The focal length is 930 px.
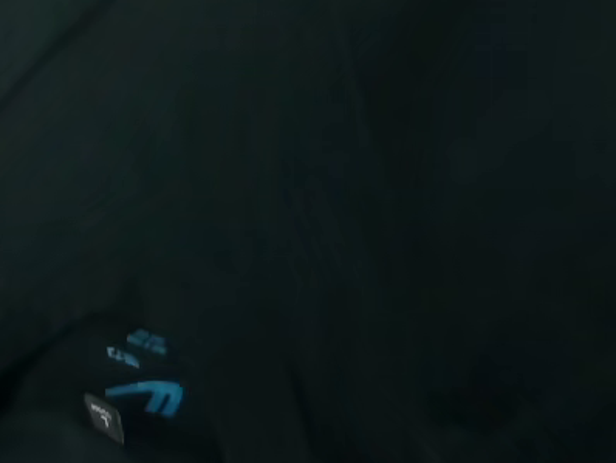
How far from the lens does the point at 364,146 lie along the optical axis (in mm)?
257

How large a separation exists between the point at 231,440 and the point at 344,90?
0.347 ft

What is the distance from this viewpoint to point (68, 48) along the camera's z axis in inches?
14.03

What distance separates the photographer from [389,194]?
0.818ft

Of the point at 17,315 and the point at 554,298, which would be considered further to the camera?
the point at 17,315

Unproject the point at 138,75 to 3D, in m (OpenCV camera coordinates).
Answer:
(-0.059, -0.054, 0.328)

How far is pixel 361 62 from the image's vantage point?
263 mm

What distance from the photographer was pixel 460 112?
240mm

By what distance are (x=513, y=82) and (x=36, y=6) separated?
21.6cm

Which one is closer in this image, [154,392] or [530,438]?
[530,438]

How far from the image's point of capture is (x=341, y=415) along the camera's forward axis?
24.7cm

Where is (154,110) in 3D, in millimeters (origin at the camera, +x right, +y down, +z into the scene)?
(-52, -41, 319)

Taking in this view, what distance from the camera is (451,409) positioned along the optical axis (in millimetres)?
227

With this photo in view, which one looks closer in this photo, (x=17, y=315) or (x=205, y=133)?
(x=205, y=133)

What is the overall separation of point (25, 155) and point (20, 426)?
0.104 metres

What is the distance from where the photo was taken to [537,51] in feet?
0.751

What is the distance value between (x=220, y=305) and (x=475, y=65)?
0.104 m

